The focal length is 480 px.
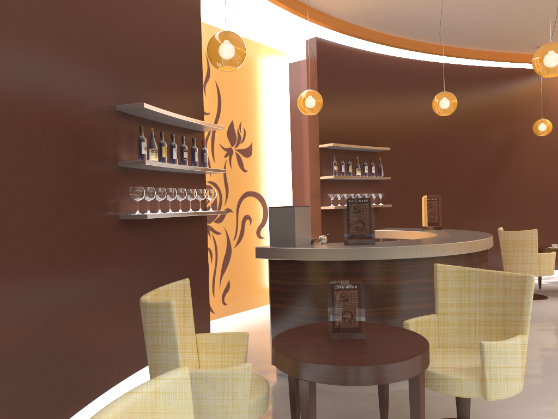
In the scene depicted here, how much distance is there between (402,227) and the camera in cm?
788

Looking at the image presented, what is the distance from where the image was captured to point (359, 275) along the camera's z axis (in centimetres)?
385

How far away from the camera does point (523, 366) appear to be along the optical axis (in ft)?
8.96

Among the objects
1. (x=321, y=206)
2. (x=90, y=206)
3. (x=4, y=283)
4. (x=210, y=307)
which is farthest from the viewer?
(x=321, y=206)

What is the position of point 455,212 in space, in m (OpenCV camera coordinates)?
(3.05, 0.05, 8.36)

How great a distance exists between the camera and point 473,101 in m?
8.49

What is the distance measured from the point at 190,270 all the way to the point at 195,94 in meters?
1.79

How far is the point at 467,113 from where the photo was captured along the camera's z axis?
8.45 metres

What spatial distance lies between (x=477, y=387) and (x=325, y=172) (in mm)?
4492

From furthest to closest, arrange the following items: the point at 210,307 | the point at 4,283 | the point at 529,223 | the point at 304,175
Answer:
the point at 529,223 → the point at 304,175 → the point at 210,307 → the point at 4,283

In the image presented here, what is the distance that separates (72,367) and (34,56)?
1985 millimetres

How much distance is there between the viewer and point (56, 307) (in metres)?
3.04

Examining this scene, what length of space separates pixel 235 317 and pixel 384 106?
13.2 ft

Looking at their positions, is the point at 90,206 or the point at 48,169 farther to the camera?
the point at 90,206

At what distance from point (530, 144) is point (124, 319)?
7902 mm

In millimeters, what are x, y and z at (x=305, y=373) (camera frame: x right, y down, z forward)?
(133, 809, 2381)

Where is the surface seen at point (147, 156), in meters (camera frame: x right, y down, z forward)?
(-1.15, -0.47, 4.24)

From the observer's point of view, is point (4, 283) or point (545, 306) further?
point (545, 306)

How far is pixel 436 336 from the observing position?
3261 millimetres

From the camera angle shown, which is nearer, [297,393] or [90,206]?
[297,393]

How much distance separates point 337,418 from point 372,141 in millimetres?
5056

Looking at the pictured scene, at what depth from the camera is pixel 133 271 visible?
400 cm

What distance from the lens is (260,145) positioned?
22.9 feet
